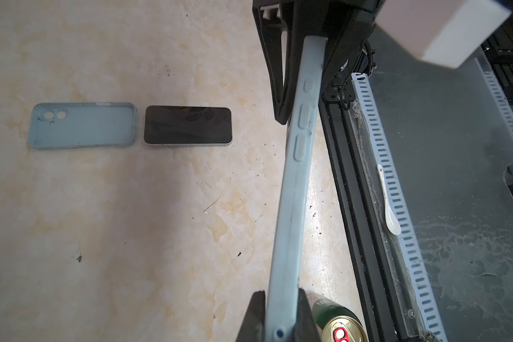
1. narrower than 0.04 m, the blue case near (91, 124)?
No
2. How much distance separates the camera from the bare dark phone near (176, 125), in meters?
Around 0.38 m
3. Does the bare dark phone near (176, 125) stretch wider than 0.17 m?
No
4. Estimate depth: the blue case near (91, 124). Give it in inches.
Around 14 in
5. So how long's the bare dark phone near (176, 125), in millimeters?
Around 148 mm
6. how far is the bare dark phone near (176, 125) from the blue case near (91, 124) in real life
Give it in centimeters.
Around 14 cm
